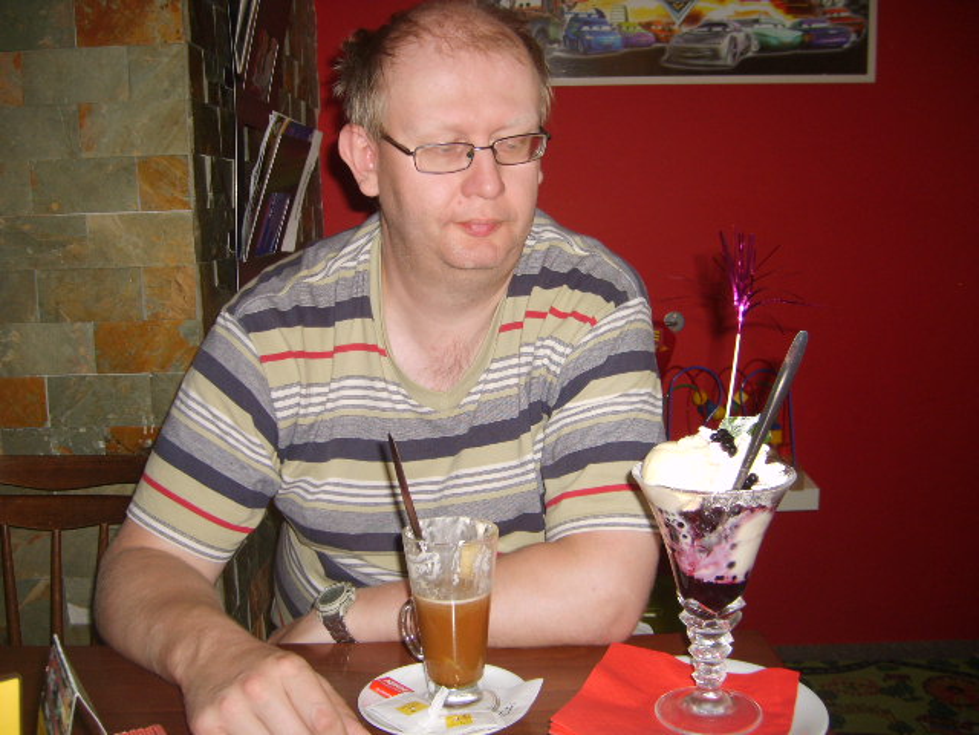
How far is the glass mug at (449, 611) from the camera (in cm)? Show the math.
Edges: (452, 516), (452, 706)
True span ≈ 15.4 cm
Apparent span = 706 − 516 = 190 px
Focal length ≈ 990 px
Depth = focal length × true span / apparent span = 990 × 15.4 / 190 = 80.2 cm
